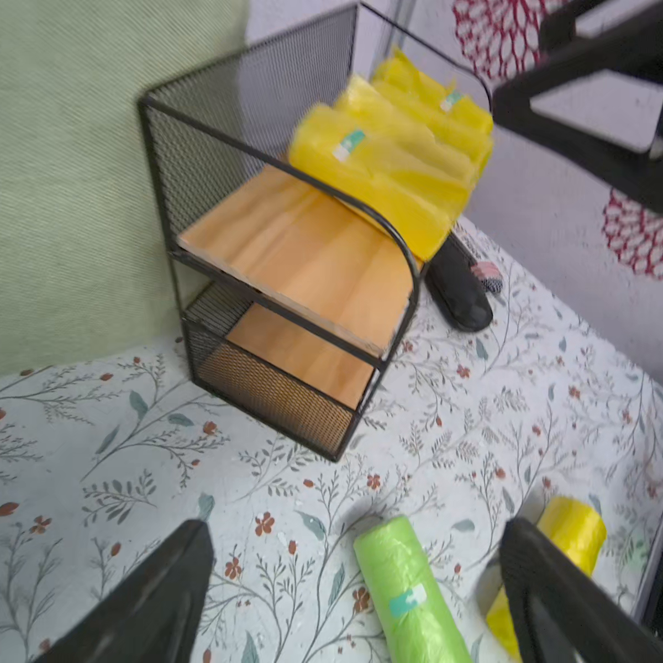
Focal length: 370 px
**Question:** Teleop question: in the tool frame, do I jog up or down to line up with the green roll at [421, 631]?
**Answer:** down

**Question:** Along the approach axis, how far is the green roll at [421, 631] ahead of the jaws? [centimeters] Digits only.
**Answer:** 7.9

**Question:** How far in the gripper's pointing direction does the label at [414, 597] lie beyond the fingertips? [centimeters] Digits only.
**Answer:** 9.6

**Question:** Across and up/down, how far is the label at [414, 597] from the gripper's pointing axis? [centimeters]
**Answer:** right by 3.7 / down by 19.7

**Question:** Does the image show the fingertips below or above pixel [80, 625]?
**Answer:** above

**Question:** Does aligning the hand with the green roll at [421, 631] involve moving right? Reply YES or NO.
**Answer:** YES

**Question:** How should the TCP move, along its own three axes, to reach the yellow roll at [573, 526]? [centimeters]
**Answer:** right by 19.1 / down by 21.6 / forward by 16.3

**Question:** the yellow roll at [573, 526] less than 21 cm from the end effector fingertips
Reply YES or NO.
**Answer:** NO

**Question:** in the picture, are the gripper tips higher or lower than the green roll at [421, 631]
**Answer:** higher

